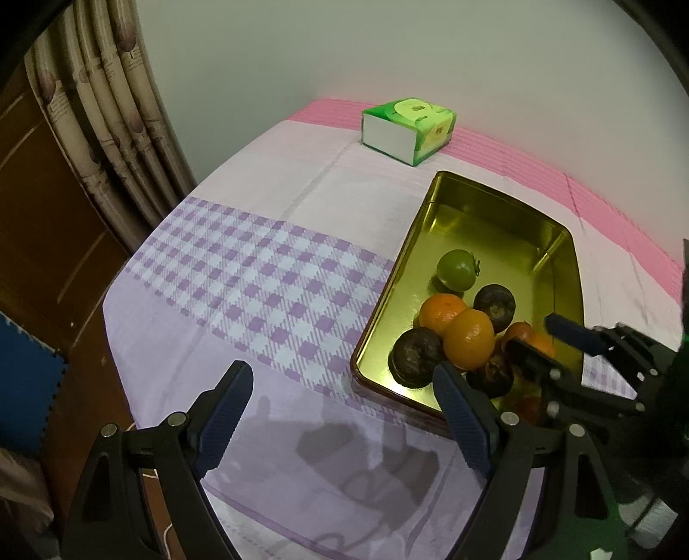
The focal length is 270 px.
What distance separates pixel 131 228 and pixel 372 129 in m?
0.968

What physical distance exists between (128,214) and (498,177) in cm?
113.8

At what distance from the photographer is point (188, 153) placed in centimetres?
82.9

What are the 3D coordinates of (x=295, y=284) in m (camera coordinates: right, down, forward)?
(-0.042, -0.007, 0.234)

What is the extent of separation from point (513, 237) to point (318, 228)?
0.227 metres

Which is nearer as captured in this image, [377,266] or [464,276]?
[464,276]

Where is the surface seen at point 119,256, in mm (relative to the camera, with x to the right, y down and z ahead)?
(-969, -156, 844)

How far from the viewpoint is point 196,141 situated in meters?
0.759

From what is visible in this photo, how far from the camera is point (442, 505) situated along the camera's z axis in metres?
0.138

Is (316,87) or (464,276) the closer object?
(464,276)

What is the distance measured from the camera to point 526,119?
333mm

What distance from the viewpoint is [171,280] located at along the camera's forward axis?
9.53 inches

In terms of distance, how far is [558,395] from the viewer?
0.316 feet

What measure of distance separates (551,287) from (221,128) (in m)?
0.928

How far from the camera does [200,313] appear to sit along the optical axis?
0.222 m

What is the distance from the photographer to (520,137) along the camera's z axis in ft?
1.209

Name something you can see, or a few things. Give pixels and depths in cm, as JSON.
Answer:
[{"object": "green tomato", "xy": [457, 269], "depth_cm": 20.8}, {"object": "gold metal tray", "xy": [443, 202], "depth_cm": 28.2}, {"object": "green tissue pack", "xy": [409, 129], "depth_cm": 29.4}]

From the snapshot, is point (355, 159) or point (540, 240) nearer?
point (540, 240)
